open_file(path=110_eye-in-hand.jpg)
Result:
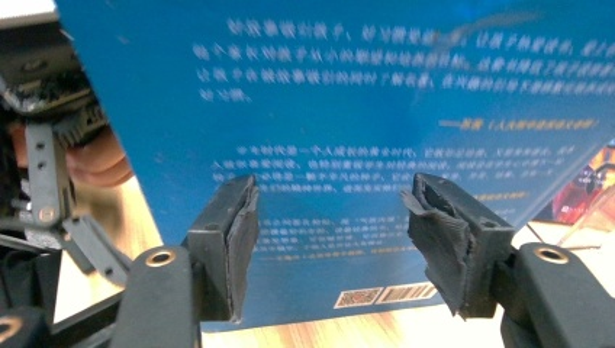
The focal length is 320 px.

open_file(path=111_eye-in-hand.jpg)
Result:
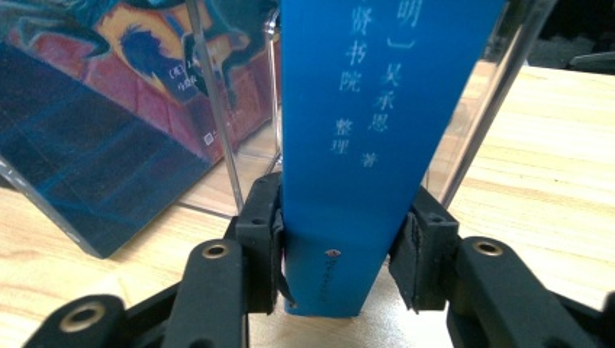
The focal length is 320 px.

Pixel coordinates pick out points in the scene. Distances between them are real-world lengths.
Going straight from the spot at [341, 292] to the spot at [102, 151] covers 10.4 centimetres.
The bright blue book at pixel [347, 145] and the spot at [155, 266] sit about 11.6 centimetres from each other.
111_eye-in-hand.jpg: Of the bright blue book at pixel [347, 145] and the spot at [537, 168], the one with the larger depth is the spot at [537, 168].
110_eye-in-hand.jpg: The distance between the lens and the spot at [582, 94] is 10.3 centimetres.
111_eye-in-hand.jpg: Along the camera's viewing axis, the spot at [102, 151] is 12.2 centimetres out.
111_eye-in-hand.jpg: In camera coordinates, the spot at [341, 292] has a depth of 8.9 centimetres.
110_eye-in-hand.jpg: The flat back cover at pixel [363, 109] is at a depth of 9.6 centimetres.
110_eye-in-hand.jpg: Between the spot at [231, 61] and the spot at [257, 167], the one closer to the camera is the spot at [231, 61].
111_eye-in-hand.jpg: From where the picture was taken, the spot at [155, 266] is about 13.5 centimetres away.
